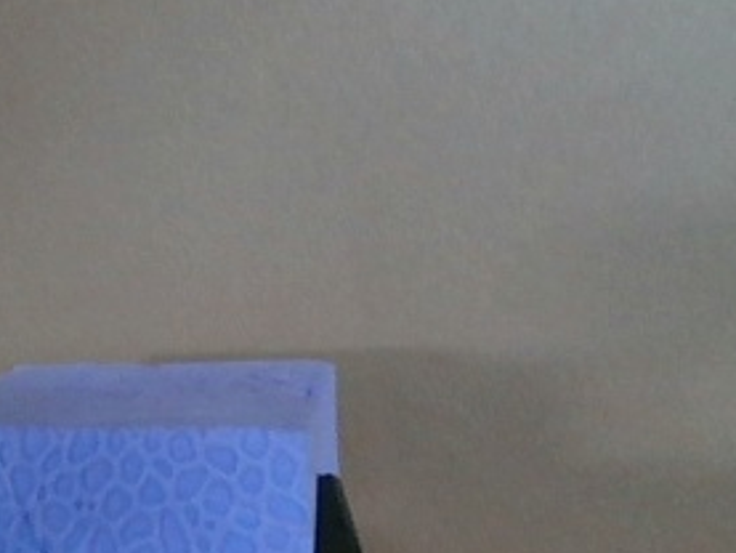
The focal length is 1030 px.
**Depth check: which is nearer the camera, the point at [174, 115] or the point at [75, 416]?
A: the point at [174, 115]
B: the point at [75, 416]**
B

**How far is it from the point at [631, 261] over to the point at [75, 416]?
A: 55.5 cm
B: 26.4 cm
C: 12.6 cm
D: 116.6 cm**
C

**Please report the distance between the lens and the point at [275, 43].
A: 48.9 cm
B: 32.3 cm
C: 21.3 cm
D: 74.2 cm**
C

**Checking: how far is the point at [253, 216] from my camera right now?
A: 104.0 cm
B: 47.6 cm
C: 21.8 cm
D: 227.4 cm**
C

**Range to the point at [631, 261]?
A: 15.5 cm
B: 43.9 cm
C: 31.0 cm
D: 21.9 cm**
D

